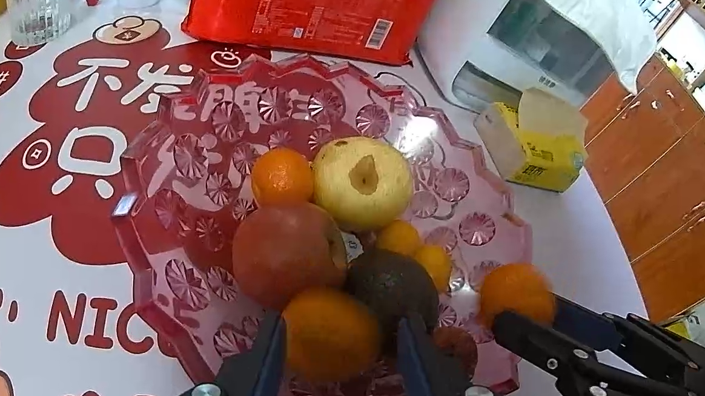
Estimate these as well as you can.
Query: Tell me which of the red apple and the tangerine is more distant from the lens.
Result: The tangerine
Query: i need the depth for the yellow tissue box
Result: Approximately 38.7 cm
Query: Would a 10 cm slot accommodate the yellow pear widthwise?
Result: Yes
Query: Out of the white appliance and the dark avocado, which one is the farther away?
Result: The white appliance
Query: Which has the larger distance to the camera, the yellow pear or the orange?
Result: The yellow pear
